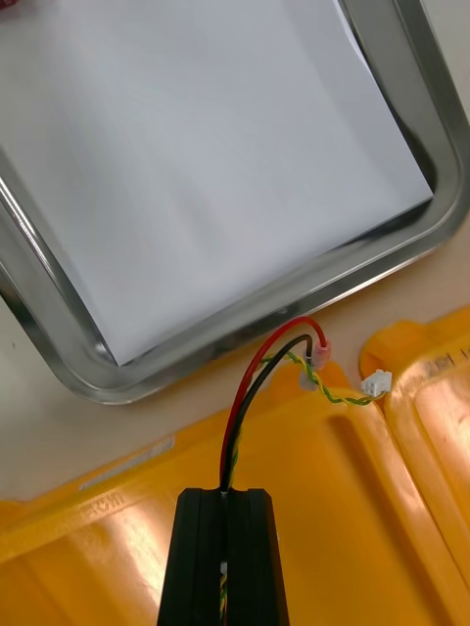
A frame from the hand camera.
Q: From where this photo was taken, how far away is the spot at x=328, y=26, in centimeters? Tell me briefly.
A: 20.2 cm or so.
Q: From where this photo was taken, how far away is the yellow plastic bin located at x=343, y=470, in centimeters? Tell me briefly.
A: 26.6 cm or so.
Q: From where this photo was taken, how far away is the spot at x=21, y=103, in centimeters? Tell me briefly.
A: 22.0 cm or so.
